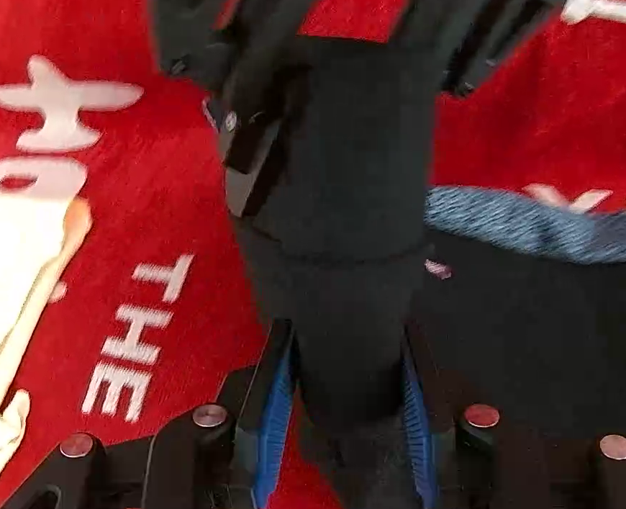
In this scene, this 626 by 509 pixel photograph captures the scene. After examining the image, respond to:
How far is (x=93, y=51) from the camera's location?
0.951 feet

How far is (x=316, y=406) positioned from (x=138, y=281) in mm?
163

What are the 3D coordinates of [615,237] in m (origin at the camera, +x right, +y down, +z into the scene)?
(0.162, -0.006, 0.199)

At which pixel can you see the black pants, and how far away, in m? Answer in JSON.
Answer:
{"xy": [595, 338], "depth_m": 0.187}

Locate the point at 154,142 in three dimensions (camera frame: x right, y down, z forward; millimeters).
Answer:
(-120, -81, 311)

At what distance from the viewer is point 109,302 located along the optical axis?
9.28 inches

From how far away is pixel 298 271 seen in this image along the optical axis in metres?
0.100

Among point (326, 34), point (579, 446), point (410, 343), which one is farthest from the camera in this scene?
point (326, 34)

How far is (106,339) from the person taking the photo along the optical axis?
0.222 meters

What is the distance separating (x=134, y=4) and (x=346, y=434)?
290 millimetres

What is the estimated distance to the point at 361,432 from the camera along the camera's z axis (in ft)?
0.385

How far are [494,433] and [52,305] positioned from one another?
250 mm

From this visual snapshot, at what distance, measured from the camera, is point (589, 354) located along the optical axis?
18.4cm

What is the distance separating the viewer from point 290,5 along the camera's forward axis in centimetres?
6.2

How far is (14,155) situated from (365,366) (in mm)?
387

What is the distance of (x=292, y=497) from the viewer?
18.2 cm

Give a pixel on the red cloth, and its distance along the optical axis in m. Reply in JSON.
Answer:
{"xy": [595, 129], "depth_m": 0.249}

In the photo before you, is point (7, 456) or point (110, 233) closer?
point (7, 456)

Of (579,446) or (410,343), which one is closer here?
(579,446)
